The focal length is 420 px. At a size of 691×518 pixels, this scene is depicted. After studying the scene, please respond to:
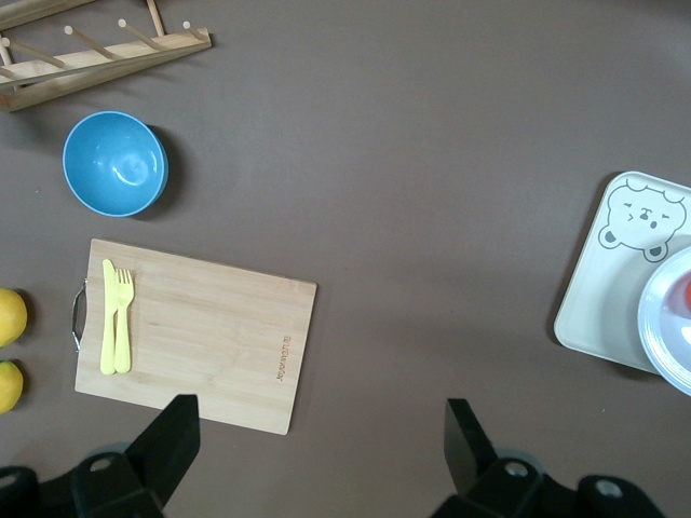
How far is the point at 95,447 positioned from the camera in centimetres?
65.5

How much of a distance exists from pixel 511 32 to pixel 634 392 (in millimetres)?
556

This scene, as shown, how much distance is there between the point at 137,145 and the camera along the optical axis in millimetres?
572

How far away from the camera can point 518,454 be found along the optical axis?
2.114 feet

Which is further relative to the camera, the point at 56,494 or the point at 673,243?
the point at 673,243

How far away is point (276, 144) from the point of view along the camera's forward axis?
58.8 cm

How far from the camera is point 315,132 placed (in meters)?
0.585

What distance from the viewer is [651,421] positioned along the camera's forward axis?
635 millimetres

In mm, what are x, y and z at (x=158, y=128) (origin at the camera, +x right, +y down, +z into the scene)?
(-269, -190, 587)

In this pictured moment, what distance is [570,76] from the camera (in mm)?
570

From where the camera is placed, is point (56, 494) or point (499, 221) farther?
point (499, 221)

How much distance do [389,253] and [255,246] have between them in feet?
0.637

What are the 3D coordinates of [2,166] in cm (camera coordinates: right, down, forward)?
(-49.8, -14.0, 59.8)

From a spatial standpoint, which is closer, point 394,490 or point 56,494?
point 56,494

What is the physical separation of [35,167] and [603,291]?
842 mm

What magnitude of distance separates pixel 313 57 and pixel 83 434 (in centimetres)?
66.9

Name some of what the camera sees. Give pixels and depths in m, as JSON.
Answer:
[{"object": "cutting board", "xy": [216, 340], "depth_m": 0.614}]

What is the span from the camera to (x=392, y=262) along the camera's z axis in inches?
23.96
